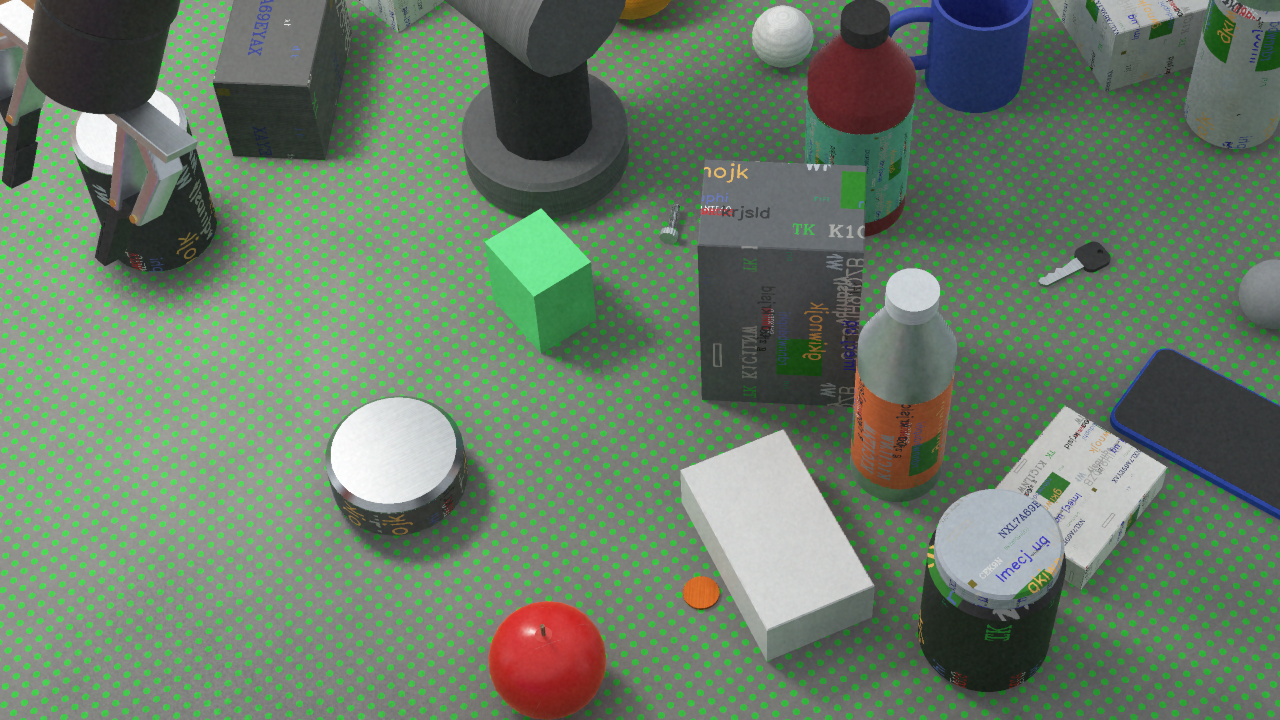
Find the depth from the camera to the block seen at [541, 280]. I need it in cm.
145

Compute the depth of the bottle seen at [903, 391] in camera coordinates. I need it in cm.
132

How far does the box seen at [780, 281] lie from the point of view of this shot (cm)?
136

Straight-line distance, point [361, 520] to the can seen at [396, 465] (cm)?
4

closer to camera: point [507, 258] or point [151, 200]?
point [151, 200]

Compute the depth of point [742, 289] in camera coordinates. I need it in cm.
137

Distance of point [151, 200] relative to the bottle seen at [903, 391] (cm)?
43

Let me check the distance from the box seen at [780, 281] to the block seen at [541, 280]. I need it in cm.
17

